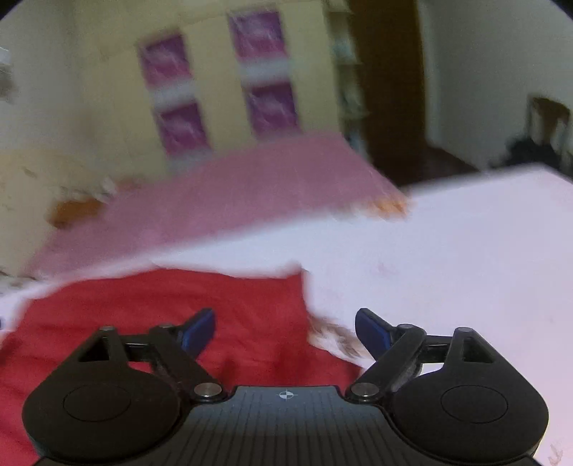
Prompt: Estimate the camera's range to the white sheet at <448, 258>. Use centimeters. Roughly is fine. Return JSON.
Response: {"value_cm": 27}

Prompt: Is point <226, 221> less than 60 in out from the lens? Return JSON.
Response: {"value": true}

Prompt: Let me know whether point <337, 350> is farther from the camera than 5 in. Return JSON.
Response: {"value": true}

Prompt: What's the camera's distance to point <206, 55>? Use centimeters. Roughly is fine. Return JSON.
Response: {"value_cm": 163}

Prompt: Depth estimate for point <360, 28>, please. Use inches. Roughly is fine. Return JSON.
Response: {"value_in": 73}

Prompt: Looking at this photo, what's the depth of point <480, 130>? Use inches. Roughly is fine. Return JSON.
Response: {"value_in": 70}

